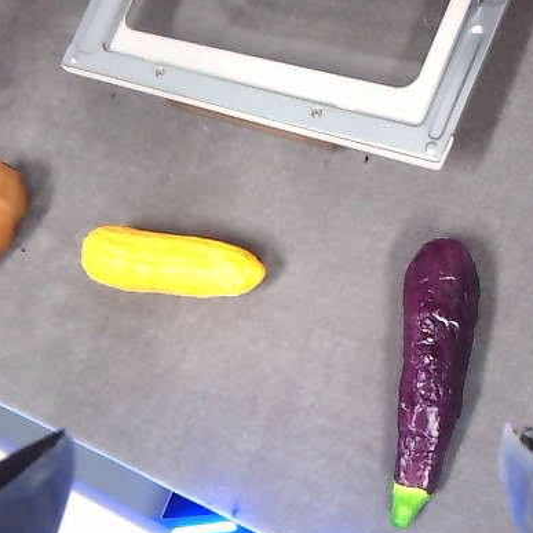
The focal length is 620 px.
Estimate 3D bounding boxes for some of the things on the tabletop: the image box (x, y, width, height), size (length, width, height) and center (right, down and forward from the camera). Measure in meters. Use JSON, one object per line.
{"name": "yellow corn cob", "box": [81, 226, 185, 71], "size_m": [0.124, 0.041, 0.042], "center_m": [-0.060, 0.002, 0.429]}

